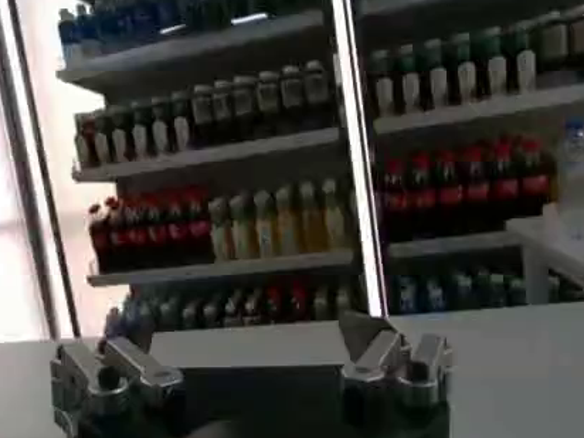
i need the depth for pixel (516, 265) Its depth is about 147 centimeters.
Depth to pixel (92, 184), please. Roughly 215 centimeters from the viewpoint.
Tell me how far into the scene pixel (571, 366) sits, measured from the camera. I'd say 49 centimeters.
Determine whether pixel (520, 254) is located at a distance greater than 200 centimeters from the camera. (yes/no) no
